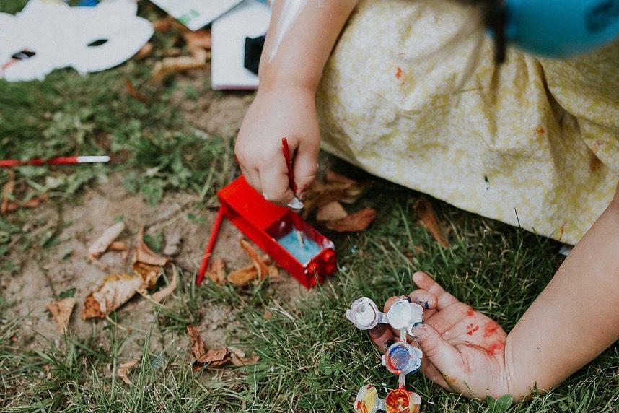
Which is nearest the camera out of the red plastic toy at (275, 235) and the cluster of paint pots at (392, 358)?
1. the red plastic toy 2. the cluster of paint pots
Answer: 2.
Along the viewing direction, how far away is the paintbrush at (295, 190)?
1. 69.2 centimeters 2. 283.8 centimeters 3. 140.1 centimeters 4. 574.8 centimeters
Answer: 1.
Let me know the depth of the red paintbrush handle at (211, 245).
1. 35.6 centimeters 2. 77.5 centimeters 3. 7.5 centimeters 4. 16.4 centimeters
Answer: 2.
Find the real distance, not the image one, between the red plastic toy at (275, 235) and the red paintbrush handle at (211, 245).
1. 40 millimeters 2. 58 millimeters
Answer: 2.
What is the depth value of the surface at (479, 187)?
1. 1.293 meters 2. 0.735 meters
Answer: 2.
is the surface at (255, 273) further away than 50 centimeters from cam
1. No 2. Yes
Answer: 2.
